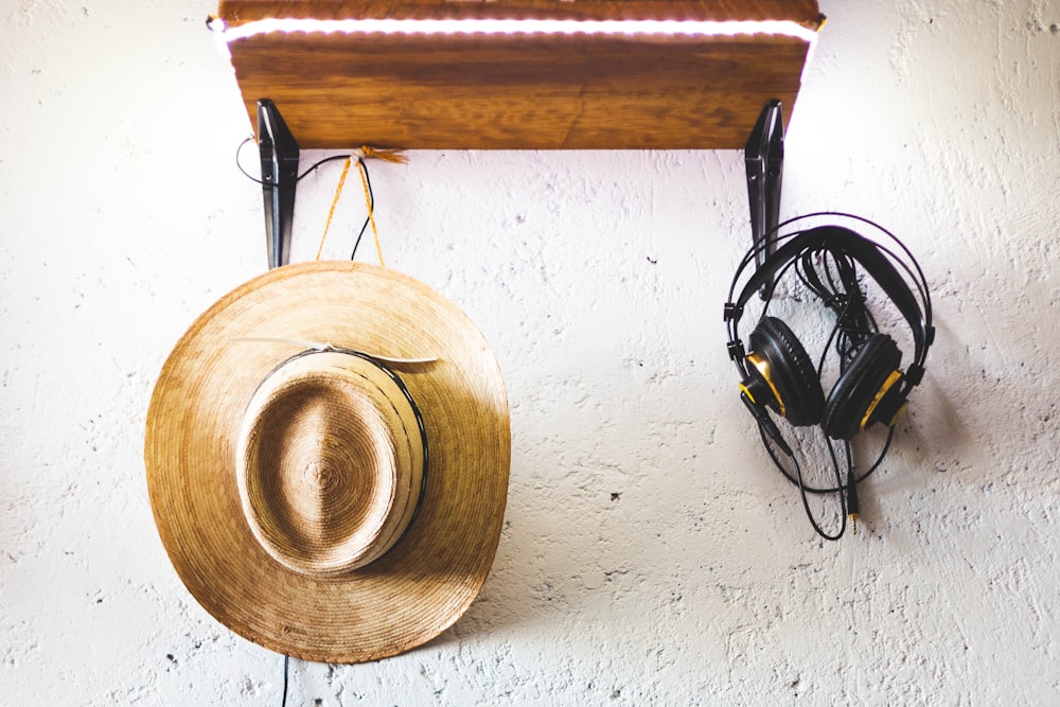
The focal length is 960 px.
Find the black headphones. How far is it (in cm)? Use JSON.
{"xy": [851, 336], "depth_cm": 101.6}
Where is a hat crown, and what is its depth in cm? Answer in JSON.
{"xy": [329, 461], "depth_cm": 82.7}
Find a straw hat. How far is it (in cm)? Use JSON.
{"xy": [332, 462], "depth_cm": 82.8}
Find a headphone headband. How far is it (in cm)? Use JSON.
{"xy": [860, 255], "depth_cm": 96.1}
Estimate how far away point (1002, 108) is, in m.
1.101
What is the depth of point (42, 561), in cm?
98.8
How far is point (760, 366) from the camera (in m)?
0.939
